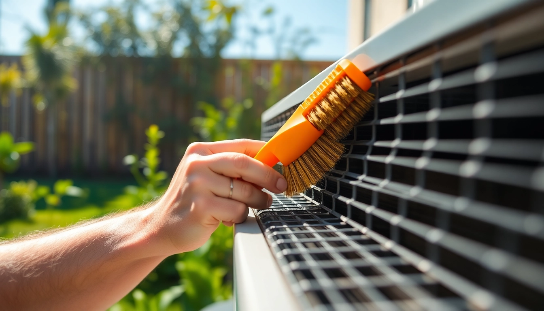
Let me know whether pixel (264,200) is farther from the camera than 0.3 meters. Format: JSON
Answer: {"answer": true}
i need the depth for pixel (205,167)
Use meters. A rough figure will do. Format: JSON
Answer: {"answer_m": 0.48}
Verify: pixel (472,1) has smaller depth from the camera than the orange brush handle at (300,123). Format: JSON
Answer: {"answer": true}
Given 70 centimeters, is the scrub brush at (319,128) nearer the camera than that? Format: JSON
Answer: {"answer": true}
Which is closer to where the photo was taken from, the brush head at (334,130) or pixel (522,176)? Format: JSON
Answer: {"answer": "pixel (522,176)"}
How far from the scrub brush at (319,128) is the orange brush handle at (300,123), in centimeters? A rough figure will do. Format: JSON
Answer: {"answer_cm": 2}
